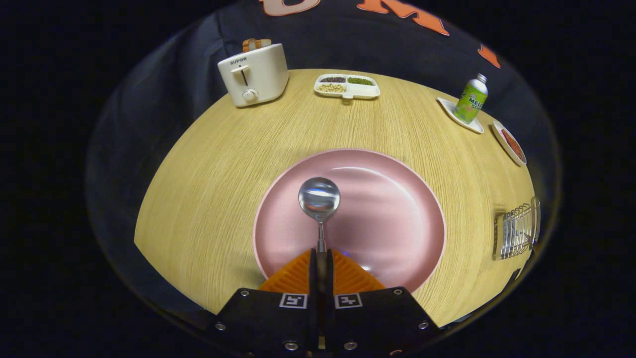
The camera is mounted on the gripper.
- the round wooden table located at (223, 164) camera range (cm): 23.6
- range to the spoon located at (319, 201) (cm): 17.4
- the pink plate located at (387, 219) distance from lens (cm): 17.6
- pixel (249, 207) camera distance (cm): 19.7
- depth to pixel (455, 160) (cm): 22.4
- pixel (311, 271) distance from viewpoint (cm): 10.1
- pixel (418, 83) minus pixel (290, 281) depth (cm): 32.0
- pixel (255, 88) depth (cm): 27.4
